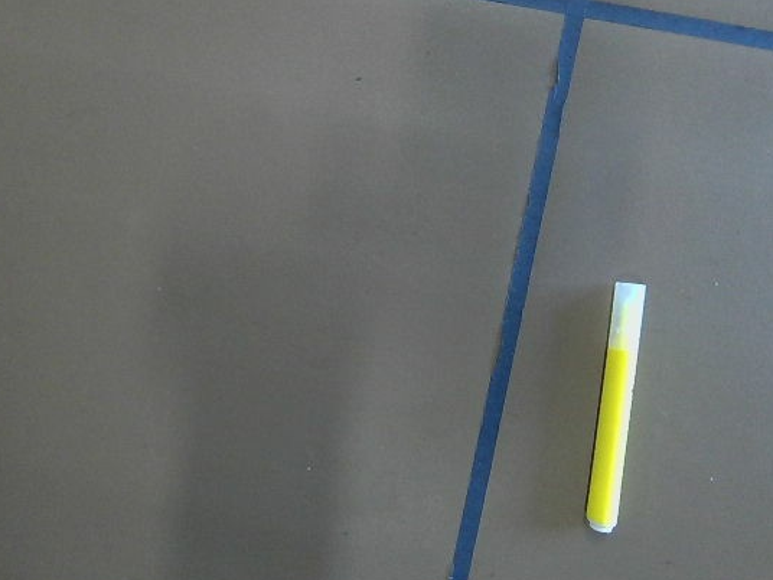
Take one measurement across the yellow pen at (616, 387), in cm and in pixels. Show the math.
Actual size ≈ 13.2 cm
Edges: (599, 532), (630, 283)
Size in the image = √((630 − 599)² + (532 − 283)²) = 251 px
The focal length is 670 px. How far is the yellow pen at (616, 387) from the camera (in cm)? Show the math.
Distance = focal length × actual size / size in the image = 670 × 13.2 / 251 = 35.2 cm
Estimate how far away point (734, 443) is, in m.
0.357
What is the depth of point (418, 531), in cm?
36.7
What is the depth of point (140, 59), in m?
0.379
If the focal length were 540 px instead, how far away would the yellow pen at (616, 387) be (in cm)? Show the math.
Distance = focal length × actual size / size in the image = 540 × 13.2 / 251 = 28.4 cm
